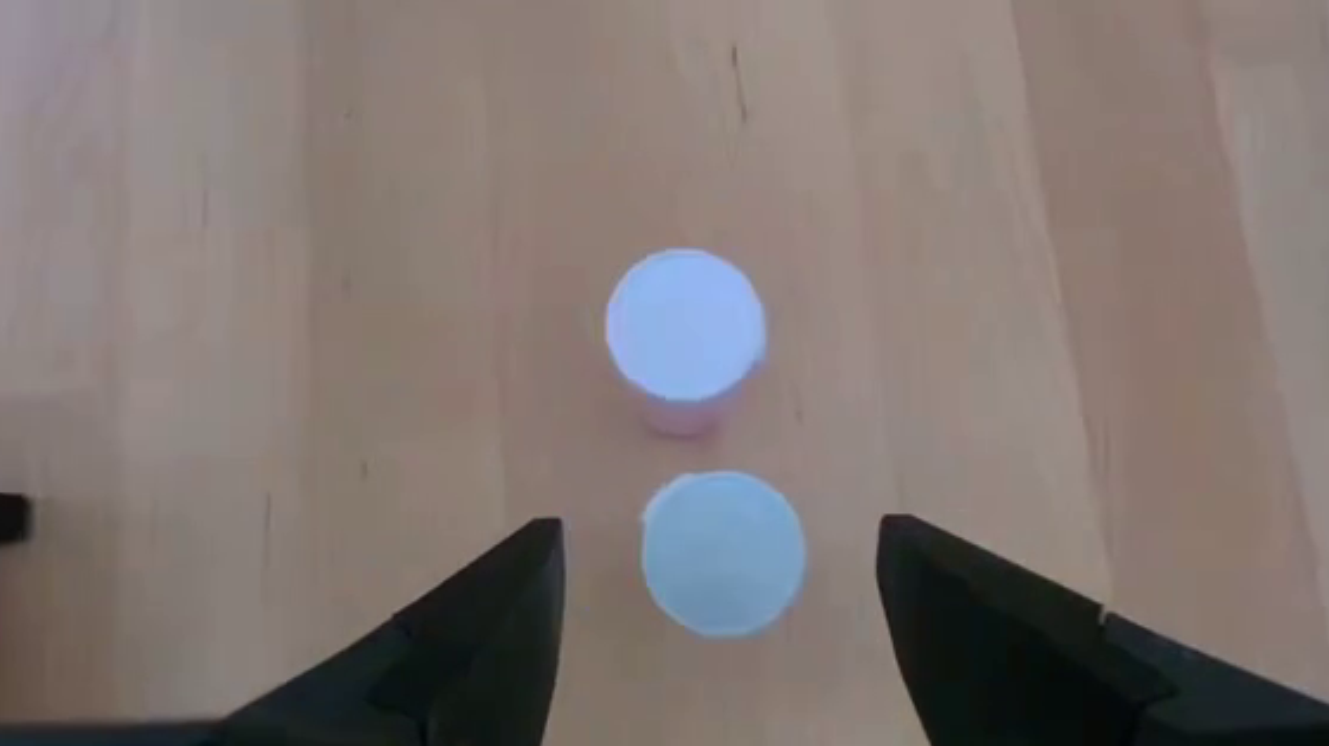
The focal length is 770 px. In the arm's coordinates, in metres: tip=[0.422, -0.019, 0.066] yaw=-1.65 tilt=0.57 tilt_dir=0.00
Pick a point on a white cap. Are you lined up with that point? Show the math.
White cap: at (726, 552)
Going straight down, the gripper lands at: (730, 555)
Gap right in the picture ≈ -0.001 m
Gap up in the picture ≈ 0.000 m
Picture right, in the arm's axes = (cos(yaw), sin(yaw)) = (cos(-1.65), sin(-1.65)) = (-0.079, -0.997)
Picture up, in the arm's axes = (-sin(yaw), cos(yaw)) = (0.997, -0.079)
Move = gap right × picture right + gap up × picture up = -0.001 × (-0.079, -0.997) + 0.000 × (0.997, -0.079) = (0.000, 0.001) m
Target = tip + move = (0.422, -0.019) + (0.000, 0.001) = (0.422, -0.018) m
Distance to move = √(0.000² + 0.001²) = 0.001 m
Lined up (within 0.02 m)? 0.001 < 0.02, so yes
